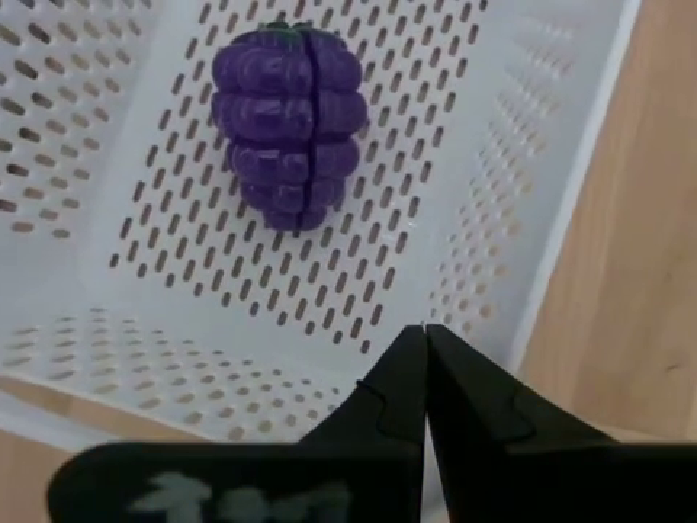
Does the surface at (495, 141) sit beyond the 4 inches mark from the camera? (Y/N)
Y.
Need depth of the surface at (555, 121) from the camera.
10.8 centimetres.
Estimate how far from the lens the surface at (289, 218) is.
15.4 centimetres.
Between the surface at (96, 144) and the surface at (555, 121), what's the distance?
14.4 centimetres.
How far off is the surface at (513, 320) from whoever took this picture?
9.3 centimetres.
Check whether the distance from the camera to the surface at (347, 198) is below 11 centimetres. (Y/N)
N.
